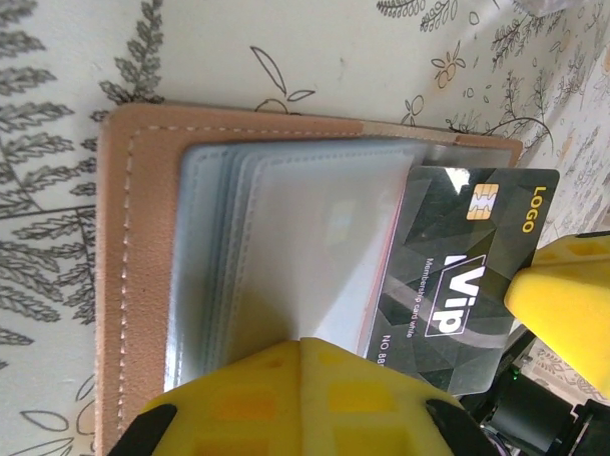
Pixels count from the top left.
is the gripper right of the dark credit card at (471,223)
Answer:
No.
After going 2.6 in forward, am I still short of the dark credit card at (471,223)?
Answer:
No.
